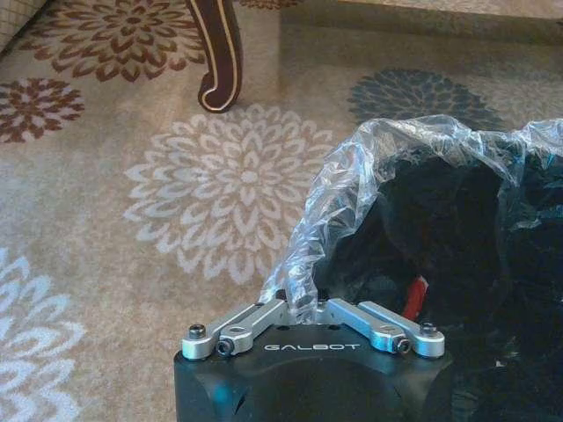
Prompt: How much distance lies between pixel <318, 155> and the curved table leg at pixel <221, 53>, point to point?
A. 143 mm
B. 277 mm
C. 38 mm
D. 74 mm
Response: B

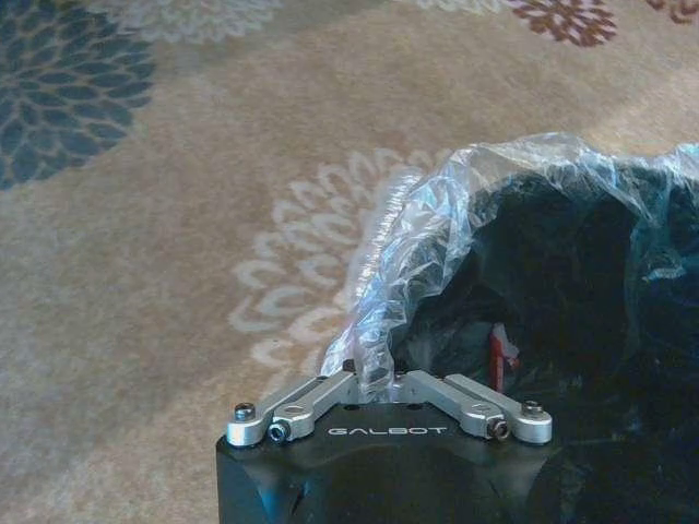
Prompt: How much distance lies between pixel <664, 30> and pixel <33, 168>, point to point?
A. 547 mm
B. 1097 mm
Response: B

